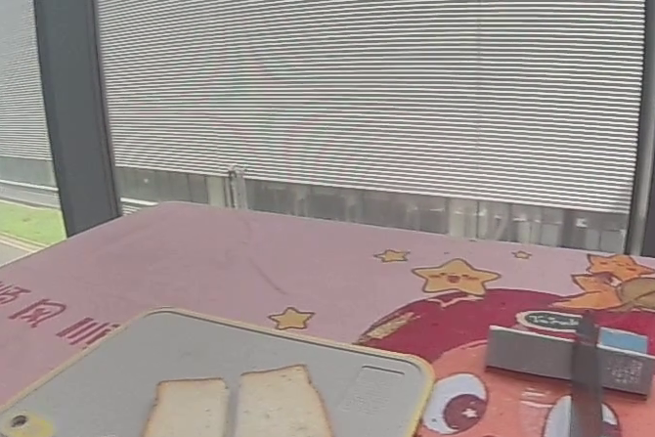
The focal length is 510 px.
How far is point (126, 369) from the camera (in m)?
0.341
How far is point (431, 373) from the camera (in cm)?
33.9
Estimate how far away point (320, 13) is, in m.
1.018
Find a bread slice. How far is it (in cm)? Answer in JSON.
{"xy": [283, 428], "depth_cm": 27.5}
